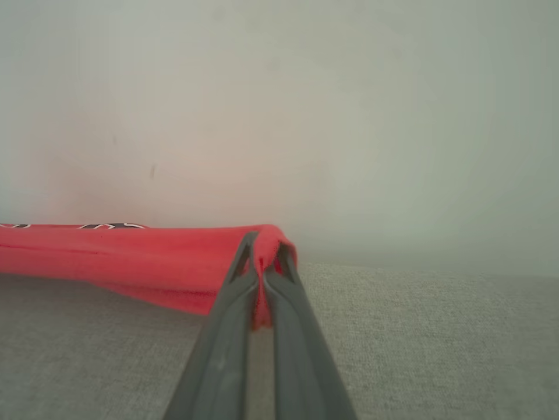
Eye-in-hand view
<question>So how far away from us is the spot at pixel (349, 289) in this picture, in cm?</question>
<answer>~17.2 cm</answer>
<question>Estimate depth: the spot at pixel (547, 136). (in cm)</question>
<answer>~23.2 cm</answer>
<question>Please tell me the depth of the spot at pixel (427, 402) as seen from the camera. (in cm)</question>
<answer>~10.8 cm</answer>
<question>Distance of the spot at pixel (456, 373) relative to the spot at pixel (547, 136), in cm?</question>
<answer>~22.2 cm</answer>
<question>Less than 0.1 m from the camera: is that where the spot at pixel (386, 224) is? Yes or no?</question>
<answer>no</answer>
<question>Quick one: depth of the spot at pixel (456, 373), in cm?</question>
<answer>~11.9 cm</answer>
